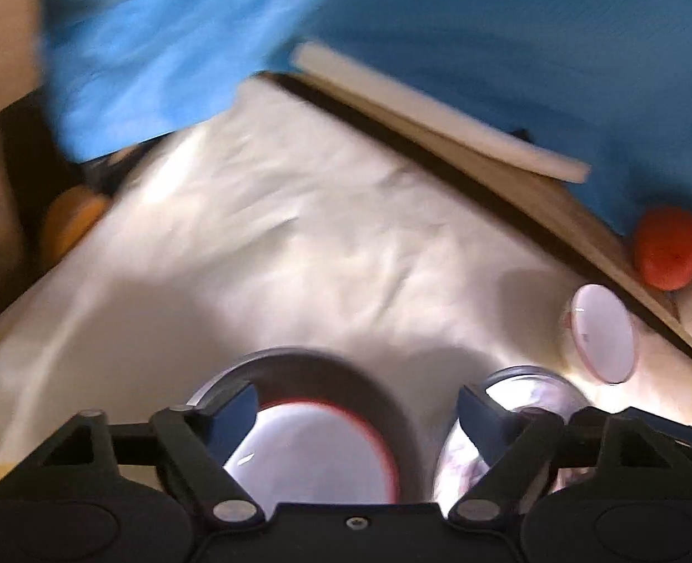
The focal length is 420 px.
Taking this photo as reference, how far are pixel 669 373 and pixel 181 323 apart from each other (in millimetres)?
448

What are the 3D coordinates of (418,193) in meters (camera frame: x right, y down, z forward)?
(0.056, -0.068, 0.316)

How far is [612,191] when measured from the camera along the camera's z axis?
0.290 meters

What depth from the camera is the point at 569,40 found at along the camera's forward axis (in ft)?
0.721

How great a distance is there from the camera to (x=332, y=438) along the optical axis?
0.612 ft

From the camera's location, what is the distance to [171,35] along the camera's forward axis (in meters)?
0.146

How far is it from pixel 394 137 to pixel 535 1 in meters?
0.150

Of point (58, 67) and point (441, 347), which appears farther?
point (441, 347)

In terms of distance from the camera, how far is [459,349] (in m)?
0.279

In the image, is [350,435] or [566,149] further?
[566,149]

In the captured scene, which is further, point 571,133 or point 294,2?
point 571,133

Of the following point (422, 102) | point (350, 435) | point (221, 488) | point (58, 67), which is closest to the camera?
point (221, 488)

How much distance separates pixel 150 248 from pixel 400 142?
198 mm

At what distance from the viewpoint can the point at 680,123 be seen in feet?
0.715

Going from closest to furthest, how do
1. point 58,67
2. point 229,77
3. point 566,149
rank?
point 58,67, point 229,77, point 566,149

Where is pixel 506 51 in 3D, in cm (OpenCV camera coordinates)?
(11.2, -16.3, 24.6)

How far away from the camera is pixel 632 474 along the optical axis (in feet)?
0.191

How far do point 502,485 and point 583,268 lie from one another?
0.318 meters

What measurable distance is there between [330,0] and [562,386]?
30.0 centimetres

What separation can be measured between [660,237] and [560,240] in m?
0.088

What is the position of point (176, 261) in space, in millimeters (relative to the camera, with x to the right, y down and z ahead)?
(-103, -12, 240)

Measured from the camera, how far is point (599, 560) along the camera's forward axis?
0.131ft

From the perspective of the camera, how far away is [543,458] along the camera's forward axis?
0.073 m
